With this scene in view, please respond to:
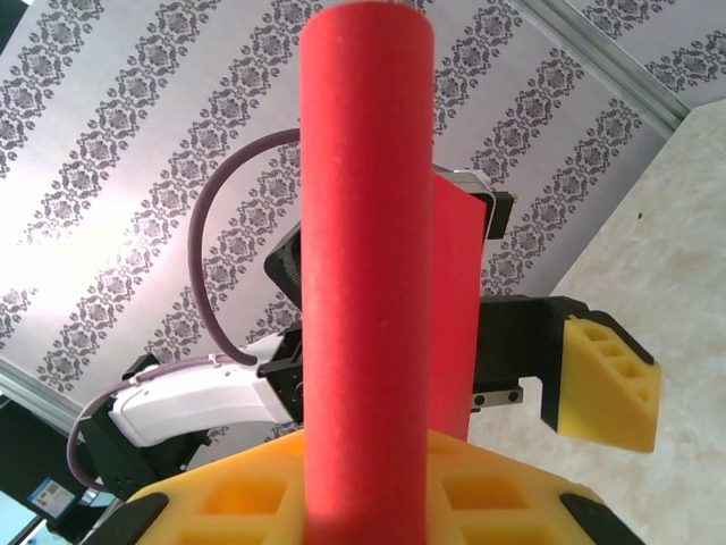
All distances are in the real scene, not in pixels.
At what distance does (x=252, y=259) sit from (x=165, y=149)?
0.23 m

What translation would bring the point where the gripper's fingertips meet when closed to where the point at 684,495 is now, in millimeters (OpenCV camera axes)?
(263, 143, 269)

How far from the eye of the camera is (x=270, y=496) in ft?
0.23

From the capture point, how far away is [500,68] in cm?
72.8

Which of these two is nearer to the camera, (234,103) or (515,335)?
(515,335)

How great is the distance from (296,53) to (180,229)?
1.125ft

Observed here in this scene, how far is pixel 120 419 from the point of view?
15.95 inches

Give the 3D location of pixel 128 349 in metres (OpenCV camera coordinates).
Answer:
(-0.419, 0.128, 0.791)

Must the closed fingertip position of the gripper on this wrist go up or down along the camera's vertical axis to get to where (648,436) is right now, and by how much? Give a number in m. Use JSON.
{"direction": "down", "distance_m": 0.020}

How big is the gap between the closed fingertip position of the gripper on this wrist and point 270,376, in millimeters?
235

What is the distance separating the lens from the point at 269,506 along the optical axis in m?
0.07

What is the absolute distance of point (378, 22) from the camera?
0.159 ft

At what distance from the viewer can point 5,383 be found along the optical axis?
804 millimetres

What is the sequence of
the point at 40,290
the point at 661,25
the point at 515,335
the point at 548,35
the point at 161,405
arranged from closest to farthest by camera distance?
the point at 515,335, the point at 161,405, the point at 661,25, the point at 548,35, the point at 40,290

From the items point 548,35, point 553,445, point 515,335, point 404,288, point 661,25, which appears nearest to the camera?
point 404,288

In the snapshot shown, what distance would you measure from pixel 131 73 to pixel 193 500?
81.2 cm

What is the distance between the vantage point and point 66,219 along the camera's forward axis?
74.4 cm

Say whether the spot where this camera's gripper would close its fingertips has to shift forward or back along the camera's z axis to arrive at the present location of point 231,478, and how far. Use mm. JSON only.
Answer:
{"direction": "back", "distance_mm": 24}

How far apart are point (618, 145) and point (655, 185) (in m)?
0.12

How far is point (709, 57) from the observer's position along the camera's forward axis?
1.971 ft

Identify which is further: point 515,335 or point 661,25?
point 661,25

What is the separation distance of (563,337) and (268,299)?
0.64 m

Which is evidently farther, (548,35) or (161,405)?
(548,35)

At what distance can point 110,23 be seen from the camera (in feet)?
2.26

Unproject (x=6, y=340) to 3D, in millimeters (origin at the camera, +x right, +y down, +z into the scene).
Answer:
(-638, 112, 788)

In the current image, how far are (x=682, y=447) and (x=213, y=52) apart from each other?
78.7cm

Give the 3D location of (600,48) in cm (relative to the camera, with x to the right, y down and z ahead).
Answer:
(37.3, -36.0, 69.3)
